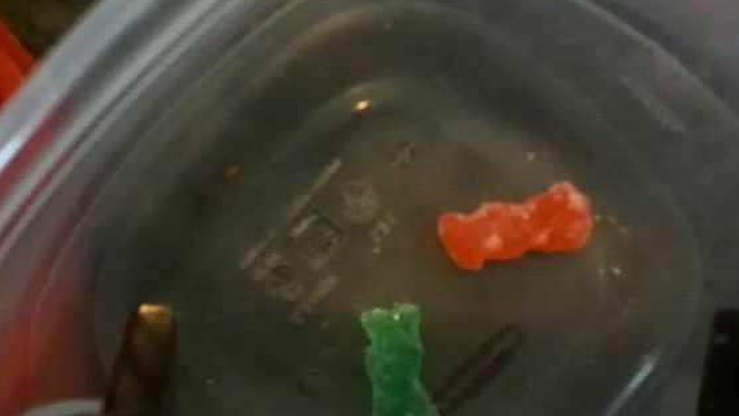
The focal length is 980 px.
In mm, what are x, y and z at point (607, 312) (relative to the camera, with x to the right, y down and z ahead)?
(49, 22, 211)

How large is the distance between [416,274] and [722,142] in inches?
2.43

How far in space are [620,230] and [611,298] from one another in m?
0.01

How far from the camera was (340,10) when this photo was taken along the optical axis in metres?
0.18

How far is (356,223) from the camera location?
19.9cm

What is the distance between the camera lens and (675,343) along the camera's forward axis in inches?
8.39

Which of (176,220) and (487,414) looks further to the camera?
(487,414)

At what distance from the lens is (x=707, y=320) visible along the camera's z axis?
8.31 inches

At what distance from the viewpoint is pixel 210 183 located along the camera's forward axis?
0.19 meters

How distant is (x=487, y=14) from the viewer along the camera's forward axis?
0.611 feet

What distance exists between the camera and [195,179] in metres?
0.19

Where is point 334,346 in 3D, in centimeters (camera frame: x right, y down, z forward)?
(-0.8, 2.9, 20.4)

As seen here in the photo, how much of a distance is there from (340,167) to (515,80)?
0.123 ft

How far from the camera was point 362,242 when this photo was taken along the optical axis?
7.86 inches

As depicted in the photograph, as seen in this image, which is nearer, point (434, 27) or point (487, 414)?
point (434, 27)

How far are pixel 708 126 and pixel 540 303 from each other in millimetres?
48

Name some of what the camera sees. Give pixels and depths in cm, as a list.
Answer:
- green gummy candy [398, 378]: 20.3 cm
- red-orange gummy candy [514, 226]: 19.9 cm
